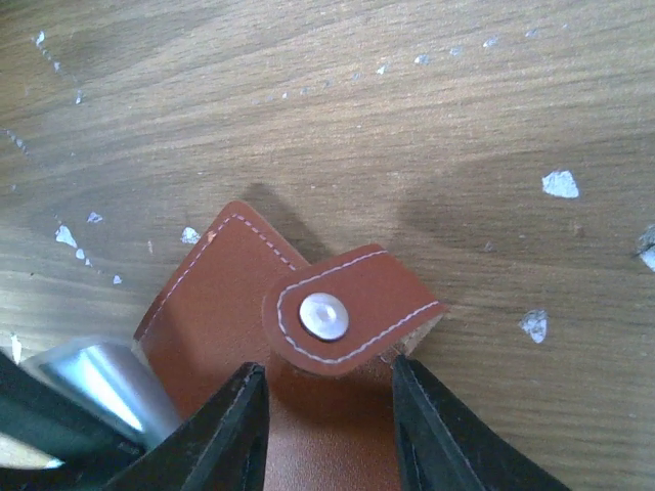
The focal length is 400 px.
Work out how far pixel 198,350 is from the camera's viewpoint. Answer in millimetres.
120 mm.
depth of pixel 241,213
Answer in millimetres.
119 mm.
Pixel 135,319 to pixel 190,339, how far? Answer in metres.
0.033 m
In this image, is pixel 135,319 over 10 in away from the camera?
no
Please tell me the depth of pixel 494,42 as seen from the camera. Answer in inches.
3.6 in or so.
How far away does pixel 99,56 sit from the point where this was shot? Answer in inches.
It's 6.0 in away.
